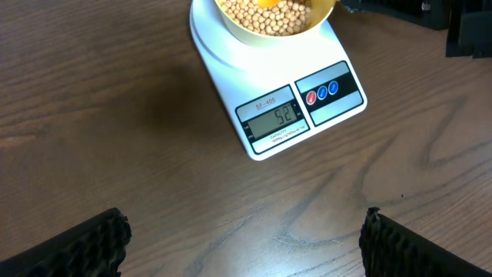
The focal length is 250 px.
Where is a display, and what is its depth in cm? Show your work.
Position in the image: (280, 116)
Edges: (251, 130), (293, 111)
Apparent size = √((293 − 251)² + (130 − 111)²) = 46 px
Real size ≈ 5.0 cm
Depth = focal length × real size ÷ apparent size = 250 × 5.0 ÷ 46 = 27.2 cm
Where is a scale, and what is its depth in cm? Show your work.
Position in the image: (290, 91)
Edges: (215, 85), (332, 30)
Apparent size = √((332 − 215)² + (85 − 30)²) = 129 px
Real size ≈ 15.1 cm
Depth = focal length × real size ÷ apparent size = 250 × 15.1 ÷ 129 = 29.3 cm
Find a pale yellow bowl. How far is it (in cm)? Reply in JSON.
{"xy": [254, 38], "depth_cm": 22.5}
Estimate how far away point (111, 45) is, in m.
0.288
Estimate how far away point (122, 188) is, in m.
0.263
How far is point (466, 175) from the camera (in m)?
0.298
